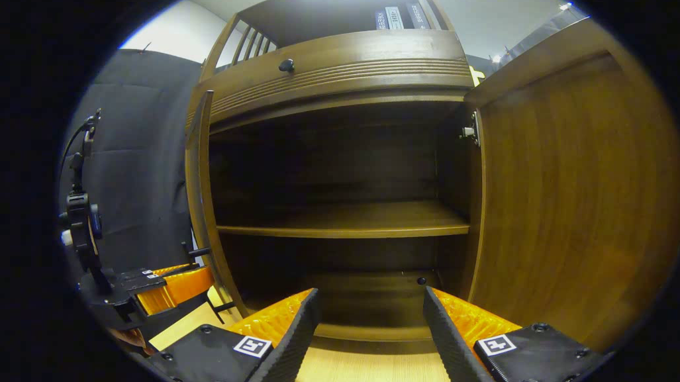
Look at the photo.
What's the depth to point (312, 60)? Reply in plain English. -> Roughly 28.8 centimeters from the viewpoint.
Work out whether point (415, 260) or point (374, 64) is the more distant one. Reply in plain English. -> Point (415, 260) is the farther one.
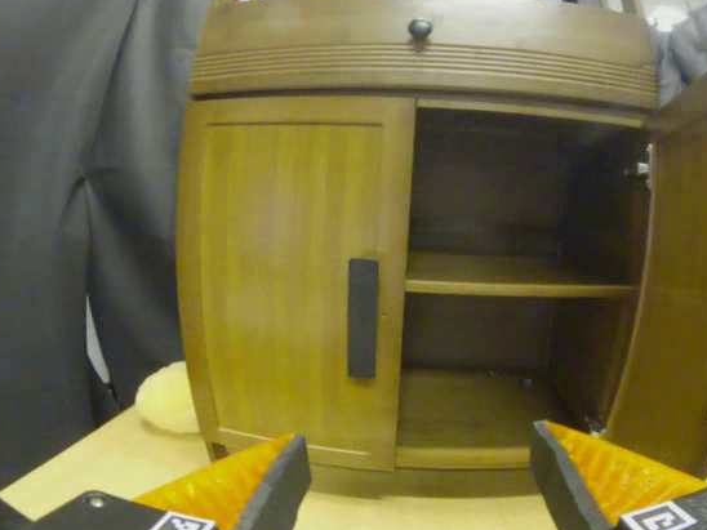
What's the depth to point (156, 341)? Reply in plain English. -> Roughly 111.2 centimeters from the viewpoint.
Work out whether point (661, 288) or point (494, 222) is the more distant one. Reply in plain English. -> Point (494, 222) is the farther one.
